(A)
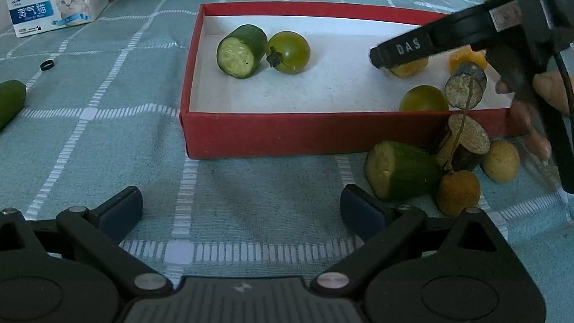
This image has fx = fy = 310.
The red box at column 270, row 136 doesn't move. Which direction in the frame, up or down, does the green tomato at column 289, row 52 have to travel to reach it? Down
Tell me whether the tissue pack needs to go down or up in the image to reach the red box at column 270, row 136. Down
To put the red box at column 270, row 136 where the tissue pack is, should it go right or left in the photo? Left
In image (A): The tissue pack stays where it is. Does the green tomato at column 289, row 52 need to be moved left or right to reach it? Left
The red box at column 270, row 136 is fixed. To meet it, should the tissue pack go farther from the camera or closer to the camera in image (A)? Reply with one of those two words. Closer
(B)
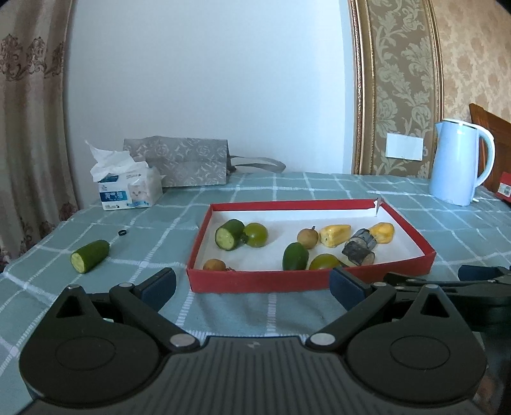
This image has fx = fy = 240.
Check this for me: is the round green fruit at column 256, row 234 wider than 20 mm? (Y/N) Y
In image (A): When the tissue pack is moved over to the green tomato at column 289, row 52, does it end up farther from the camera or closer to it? Closer
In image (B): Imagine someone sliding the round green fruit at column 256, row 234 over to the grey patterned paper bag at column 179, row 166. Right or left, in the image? Left
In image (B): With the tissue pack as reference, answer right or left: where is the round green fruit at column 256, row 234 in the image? Right
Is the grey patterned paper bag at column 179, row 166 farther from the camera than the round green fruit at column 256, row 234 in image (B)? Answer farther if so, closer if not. Farther
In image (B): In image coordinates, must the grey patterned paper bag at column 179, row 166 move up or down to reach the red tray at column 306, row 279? Down
